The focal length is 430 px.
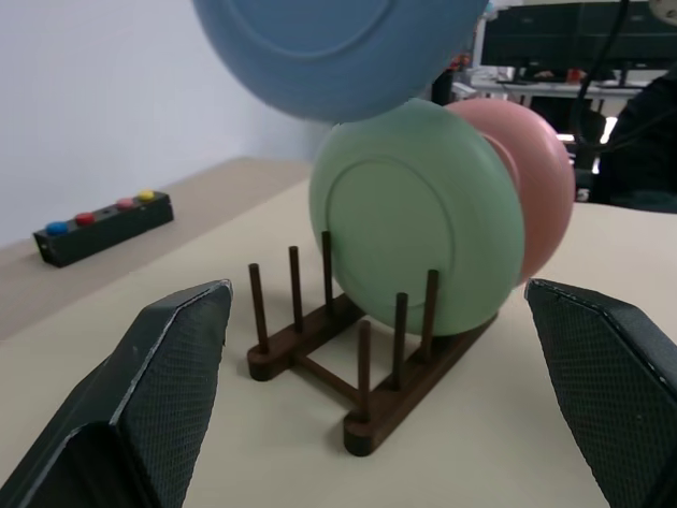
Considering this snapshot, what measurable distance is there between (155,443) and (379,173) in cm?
23.7

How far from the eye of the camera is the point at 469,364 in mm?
328

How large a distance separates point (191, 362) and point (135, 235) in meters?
0.556

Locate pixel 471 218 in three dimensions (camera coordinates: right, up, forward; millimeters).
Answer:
(80, 21, 256)

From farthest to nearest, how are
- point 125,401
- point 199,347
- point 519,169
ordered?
point 519,169 > point 199,347 > point 125,401

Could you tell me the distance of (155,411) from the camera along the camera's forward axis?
64 mm

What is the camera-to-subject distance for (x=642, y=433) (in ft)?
0.207

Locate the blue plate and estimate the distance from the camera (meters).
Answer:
(328, 47), 0.215 meters

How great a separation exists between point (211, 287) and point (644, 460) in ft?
0.273

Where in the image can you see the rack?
(350, 368)

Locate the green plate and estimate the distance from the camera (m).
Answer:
(420,219), 0.275 m

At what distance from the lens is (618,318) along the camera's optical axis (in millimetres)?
73

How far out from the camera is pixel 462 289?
0.279 m

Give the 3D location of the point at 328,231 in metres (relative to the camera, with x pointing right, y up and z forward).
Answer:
(-0.008, 0.017, 0.329)

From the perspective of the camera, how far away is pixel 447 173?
25.2 centimetres

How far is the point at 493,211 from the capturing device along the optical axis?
0.254 metres

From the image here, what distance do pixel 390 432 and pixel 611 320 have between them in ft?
0.740

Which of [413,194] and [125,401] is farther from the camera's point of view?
[413,194]

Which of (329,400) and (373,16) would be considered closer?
(373,16)

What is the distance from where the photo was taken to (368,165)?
0.282 m
